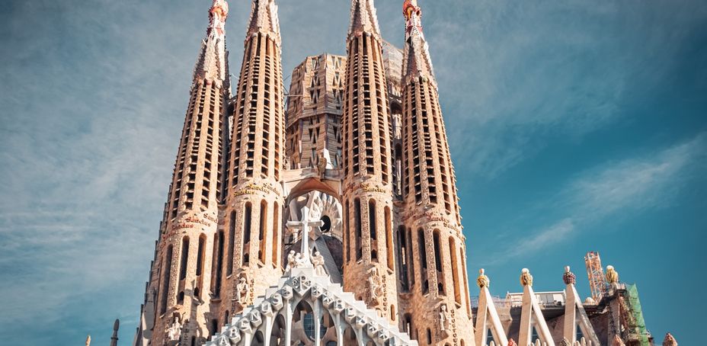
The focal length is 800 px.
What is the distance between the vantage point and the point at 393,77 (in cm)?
5600

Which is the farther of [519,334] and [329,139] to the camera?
[329,139]

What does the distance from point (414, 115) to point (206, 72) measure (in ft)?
37.4

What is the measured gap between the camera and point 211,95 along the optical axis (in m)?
42.4

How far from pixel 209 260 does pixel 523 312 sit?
14.7m

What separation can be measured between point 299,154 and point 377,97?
1068 cm

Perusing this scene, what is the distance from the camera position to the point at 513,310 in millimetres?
45438

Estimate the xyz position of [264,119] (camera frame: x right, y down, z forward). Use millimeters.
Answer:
(-4558, -2758, 41188)

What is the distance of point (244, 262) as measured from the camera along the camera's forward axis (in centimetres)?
3600

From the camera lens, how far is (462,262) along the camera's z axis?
3706cm

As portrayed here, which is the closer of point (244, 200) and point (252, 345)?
point (252, 345)

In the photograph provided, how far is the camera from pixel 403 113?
140 feet

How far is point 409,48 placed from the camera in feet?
149

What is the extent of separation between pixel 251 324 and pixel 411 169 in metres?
15.3

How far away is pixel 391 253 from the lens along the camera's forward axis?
36781 millimetres

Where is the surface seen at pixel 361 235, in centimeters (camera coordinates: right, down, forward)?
(37, 291, 3719)

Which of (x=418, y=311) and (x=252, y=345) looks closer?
(x=252, y=345)

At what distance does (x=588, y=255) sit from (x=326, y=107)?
2443 cm

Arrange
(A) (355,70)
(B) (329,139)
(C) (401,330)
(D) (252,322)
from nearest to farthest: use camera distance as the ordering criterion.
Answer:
(D) (252,322)
(C) (401,330)
(A) (355,70)
(B) (329,139)

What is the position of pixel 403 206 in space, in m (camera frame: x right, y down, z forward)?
(2.45, 1.63, 39.44)

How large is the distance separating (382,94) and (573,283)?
1385 centimetres

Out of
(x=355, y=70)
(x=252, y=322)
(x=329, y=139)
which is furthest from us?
(x=329, y=139)

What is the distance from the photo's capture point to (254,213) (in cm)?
3744
